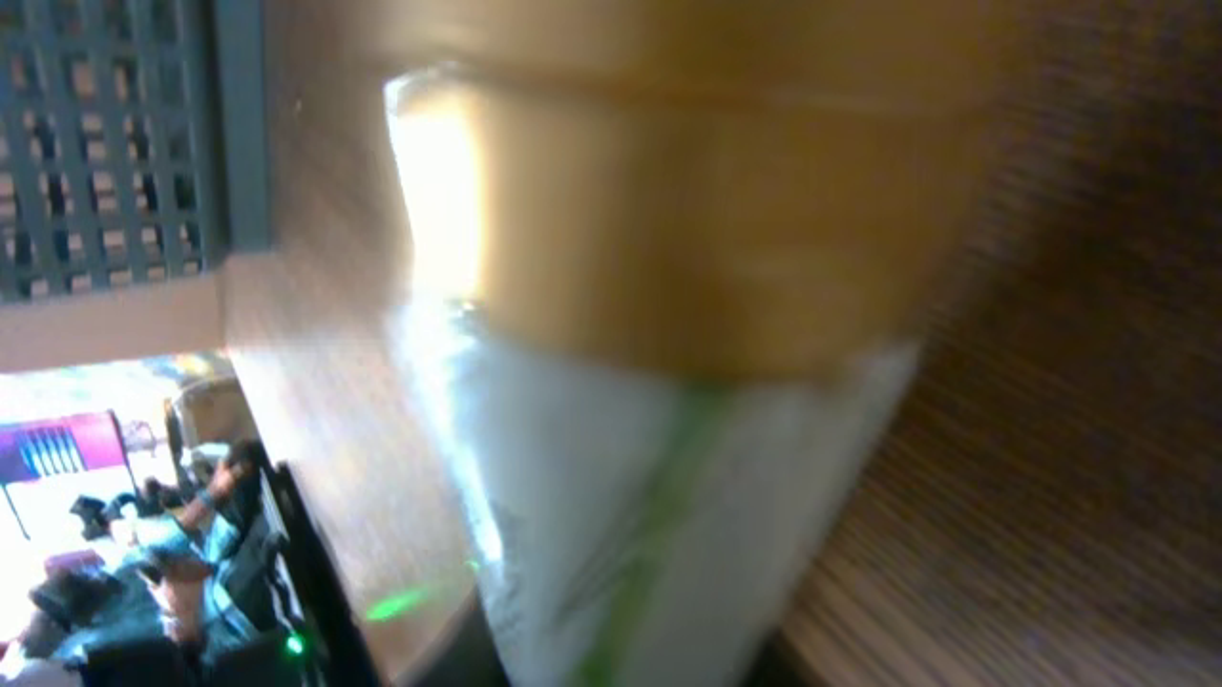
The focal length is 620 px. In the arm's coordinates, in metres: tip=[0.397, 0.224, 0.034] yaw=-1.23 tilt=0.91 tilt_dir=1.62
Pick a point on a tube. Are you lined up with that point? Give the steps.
Tube: pixel (631, 499)
Going straight down, the gripper lands at: (759, 501)
Offset right in the picture ~ -0.023 m
Offset up in the picture ~ -0.005 m
Picture right, in the arm's axes = (cos(yaw), sin(yaw)) = (cos(-1.23), sin(-1.23)) = (0.334, -0.942)
Picture up, in the arm's axes = (-sin(yaw), cos(yaw)) = (0.942, 0.334)
Move = offset right * picture right + offset up * picture up = -0.023 * (0.334, -0.942) + (-0.005) * (0.942, 0.334) = (-0.012, 0.020) m
Target = tip + move = (0.397, 0.224) + (-0.012, 0.020) = (0.385, 0.244) m
Length of the move = sqrt((-0.012)**2 + 0.020**2) = 0.023 m
Lined up (within 0.02 m)? 0.023 >= 0.02, so no
